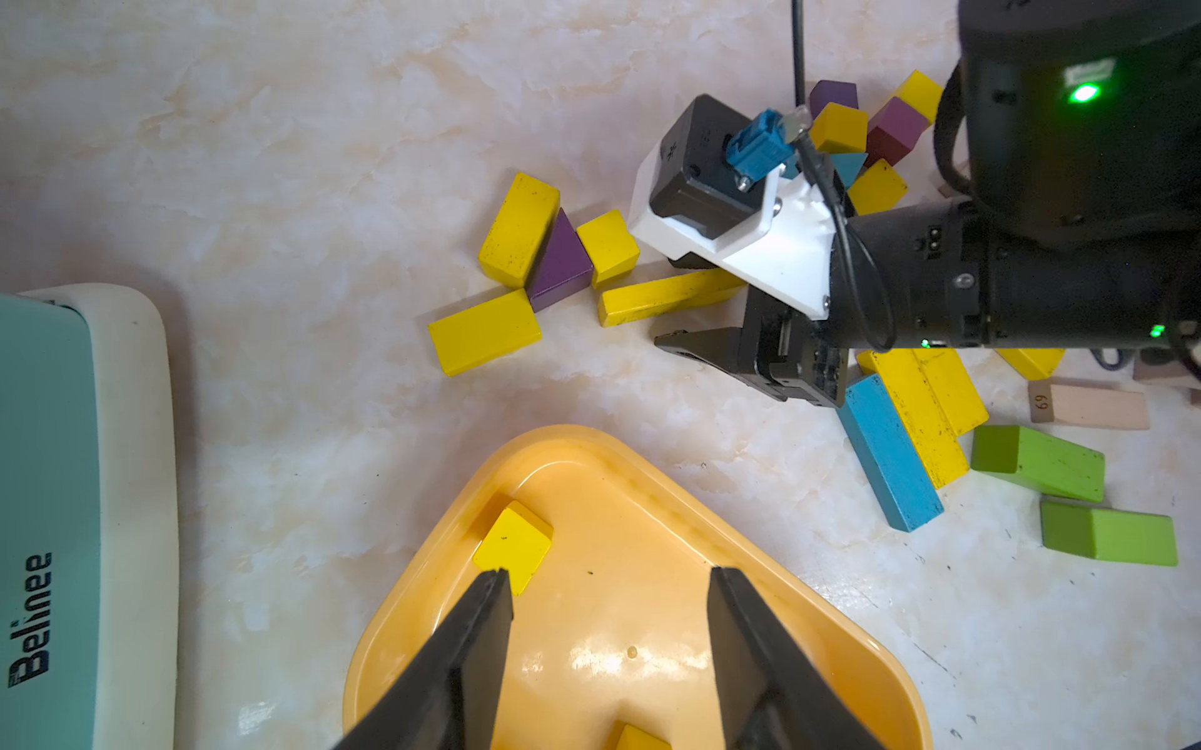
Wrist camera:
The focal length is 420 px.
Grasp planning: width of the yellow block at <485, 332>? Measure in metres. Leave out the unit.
0.03
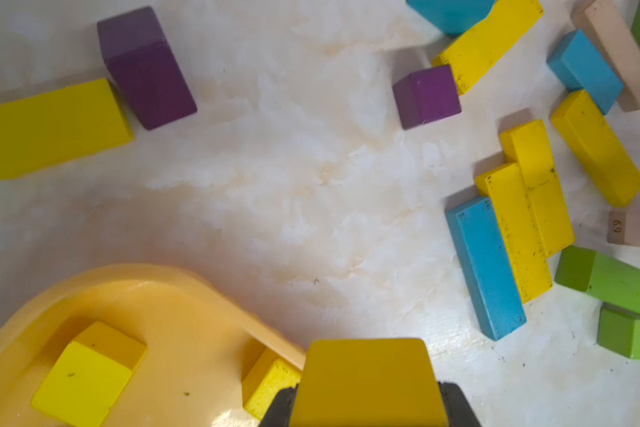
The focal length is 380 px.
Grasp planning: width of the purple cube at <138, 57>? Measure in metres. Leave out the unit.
0.03
